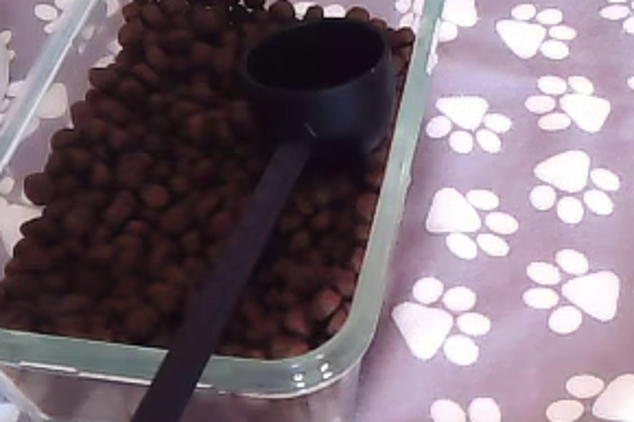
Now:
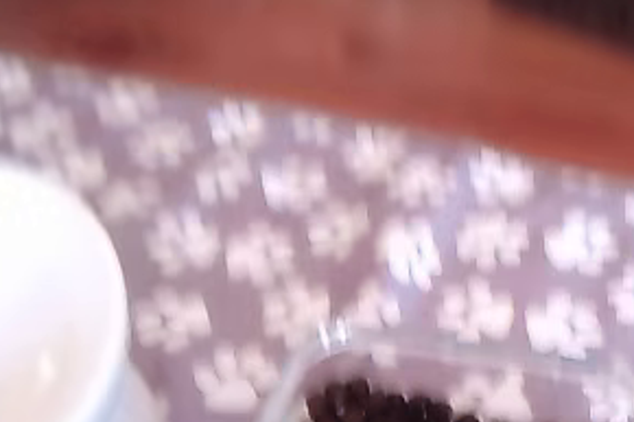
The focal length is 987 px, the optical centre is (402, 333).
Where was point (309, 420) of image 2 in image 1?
[130, 0]
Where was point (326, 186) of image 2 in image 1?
out of view
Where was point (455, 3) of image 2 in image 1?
out of view
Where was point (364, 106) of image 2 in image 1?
out of view
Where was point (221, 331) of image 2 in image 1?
out of view
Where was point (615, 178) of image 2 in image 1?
out of view
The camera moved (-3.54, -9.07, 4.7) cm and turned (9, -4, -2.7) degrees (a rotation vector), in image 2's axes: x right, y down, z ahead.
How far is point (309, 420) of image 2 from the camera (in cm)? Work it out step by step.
Same point in image 1: (130, 0)
Lens distortion: small
With the camera's turn undone = (130, 0) rotated by (-9, 4, 2.7) degrees = (224, 159)
Parallax in y = 159 - 420 = -261 px
Pixels from centre = 159 - 333 = -174 px
Depth = (focal length * move down - pixels from centre * move ahead) / parallax = (987 * (-9.07) - (-174) * 4.7) / (-261) = (-8952.09 - (-817.8)) / (-261) = -8134.29 / (-261) = 31.2 cm
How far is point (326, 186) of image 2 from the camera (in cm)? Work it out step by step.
Same point in image 1: out of view, so can't triangulate
Estimated depth: about 47.1 cm
